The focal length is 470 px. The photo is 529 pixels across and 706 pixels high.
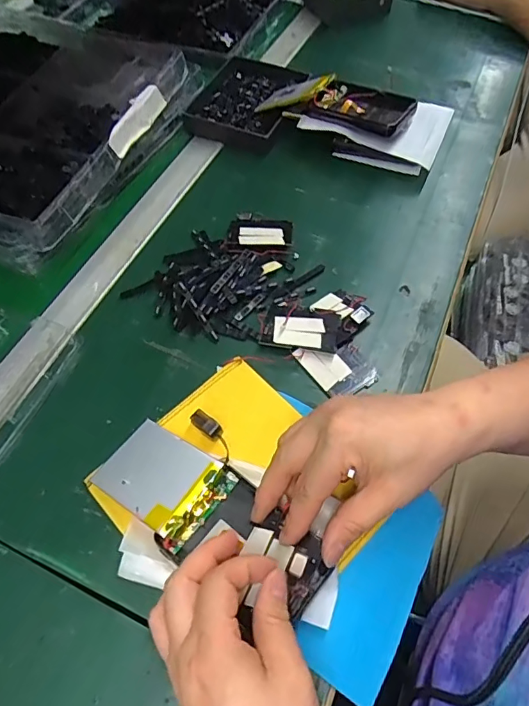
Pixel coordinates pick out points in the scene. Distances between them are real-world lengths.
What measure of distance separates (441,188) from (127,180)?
0.35 m

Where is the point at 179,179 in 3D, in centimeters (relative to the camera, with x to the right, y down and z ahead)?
(-9.6, -19.5, 53.2)

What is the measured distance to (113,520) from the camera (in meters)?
0.34

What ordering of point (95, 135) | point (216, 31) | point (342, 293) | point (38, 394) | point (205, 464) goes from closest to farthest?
1. point (205, 464)
2. point (38, 394)
3. point (342, 293)
4. point (95, 135)
5. point (216, 31)

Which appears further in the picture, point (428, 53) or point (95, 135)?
point (428, 53)

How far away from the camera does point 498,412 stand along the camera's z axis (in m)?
0.29

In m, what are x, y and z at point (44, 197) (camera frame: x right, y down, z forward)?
(-0.209, -0.148, 0.450)

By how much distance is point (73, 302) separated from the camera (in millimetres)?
442

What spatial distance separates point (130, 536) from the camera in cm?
31.7

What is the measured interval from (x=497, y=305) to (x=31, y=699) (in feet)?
2.32

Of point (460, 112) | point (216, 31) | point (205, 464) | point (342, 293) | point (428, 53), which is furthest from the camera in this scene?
point (428, 53)

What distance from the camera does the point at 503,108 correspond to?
1.938 feet

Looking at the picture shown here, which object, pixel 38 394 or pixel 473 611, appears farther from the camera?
pixel 38 394

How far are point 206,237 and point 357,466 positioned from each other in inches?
11.53

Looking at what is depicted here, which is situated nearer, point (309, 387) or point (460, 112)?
point (309, 387)

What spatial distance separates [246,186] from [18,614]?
0.44 metres

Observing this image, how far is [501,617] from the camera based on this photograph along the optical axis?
29.7cm

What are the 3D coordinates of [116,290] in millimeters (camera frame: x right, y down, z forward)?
(-140, -59, 447)

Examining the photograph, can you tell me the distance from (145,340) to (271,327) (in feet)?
0.37

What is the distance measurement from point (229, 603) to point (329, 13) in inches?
33.49

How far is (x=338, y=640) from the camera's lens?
11.53 inches

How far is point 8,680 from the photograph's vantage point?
0.29 m

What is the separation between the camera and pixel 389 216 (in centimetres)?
49.7
